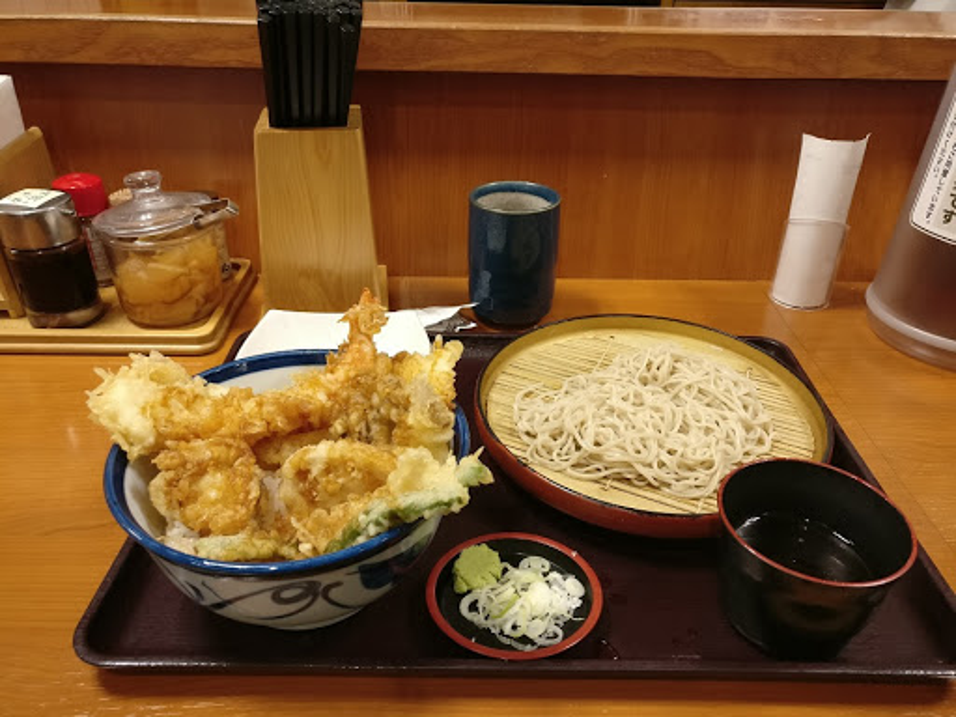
Looking at this photo, is the soba noodle at <646, 422> or the red lacquer dipping cup at <807, 555> farther from where the picture was taken? The soba noodle.
What's the camera depth reading for the tempura rice bowl at <273, 579>, in mm? 460 mm.
Looking at this photo, what's the depth of the bamboo draining mat at <630, 337>, in mm? 727 mm.
distance from camera to point <120, 148>, in mm? 803 mm.
distance camera point <30, 90>
Use mm. 780 mm.
